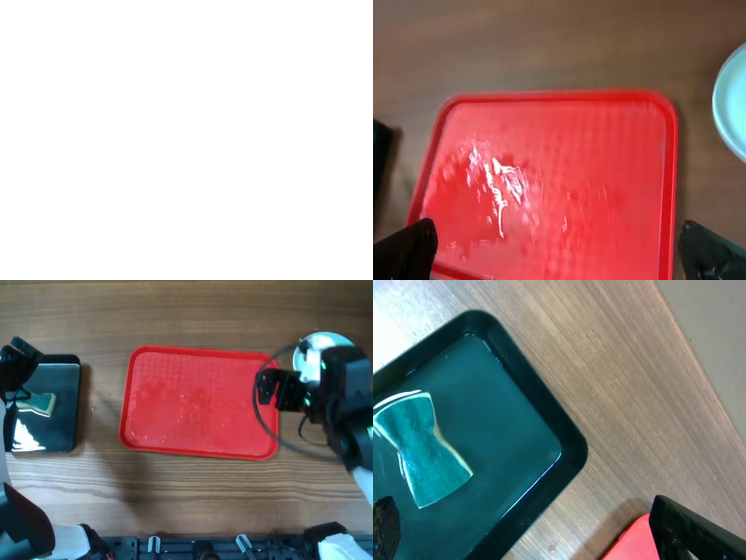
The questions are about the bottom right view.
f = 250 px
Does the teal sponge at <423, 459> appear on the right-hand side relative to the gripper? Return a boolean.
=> false
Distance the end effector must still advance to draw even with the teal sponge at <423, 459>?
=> Looks like 10.7 cm.
